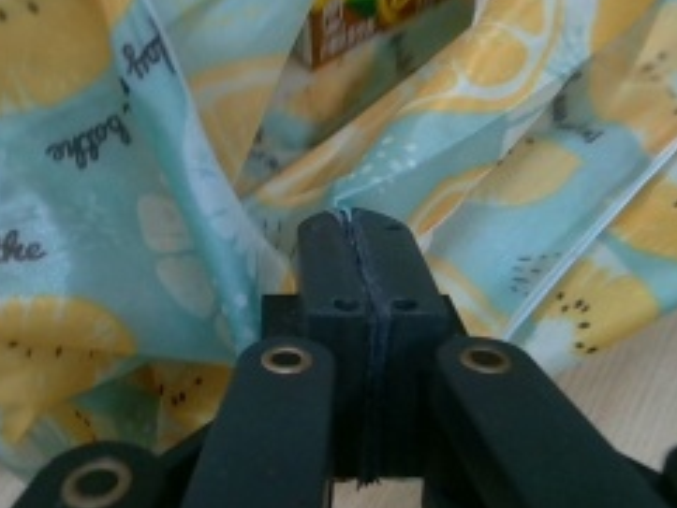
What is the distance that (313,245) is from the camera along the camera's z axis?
0.098 m

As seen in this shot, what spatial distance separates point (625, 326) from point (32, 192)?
126 mm

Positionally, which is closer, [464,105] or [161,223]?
[161,223]

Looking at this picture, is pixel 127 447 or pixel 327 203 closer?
pixel 127 447

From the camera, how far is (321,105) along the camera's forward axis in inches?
7.16

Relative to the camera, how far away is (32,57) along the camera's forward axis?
0.298 feet

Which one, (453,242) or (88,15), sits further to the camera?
(453,242)

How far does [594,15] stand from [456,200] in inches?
2.23

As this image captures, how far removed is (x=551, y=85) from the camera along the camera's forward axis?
0.466ft

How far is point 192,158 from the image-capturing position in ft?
0.269

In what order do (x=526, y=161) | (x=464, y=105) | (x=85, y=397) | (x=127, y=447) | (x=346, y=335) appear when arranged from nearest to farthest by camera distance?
(x=127, y=447), (x=346, y=335), (x=85, y=397), (x=464, y=105), (x=526, y=161)

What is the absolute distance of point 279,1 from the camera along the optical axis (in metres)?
0.119

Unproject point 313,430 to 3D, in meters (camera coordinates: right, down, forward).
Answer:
(-0.003, 0.018, 0.061)

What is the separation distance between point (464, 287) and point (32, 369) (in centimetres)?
8.6

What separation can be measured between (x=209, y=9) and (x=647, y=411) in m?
0.132

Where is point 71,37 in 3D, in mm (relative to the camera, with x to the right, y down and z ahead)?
(-38, -31, 83)

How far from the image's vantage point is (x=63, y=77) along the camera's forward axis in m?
0.090

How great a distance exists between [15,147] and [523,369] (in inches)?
3.16

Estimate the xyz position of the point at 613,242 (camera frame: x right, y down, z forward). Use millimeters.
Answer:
(64, -3, 148)

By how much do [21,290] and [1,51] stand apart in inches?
1.47

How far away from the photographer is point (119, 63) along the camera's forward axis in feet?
0.251

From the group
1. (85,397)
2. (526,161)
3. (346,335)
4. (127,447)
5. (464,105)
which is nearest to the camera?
(127,447)

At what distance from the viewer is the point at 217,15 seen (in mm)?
114
